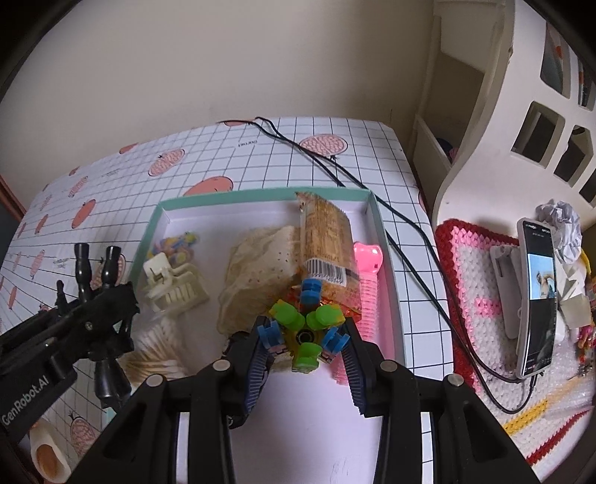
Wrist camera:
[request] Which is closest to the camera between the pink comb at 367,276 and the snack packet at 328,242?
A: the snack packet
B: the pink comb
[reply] A
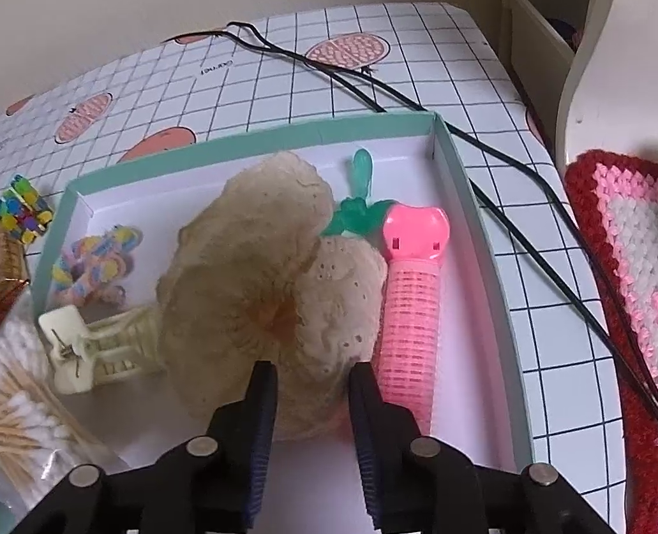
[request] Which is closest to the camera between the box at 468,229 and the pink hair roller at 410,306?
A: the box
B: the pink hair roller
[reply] B
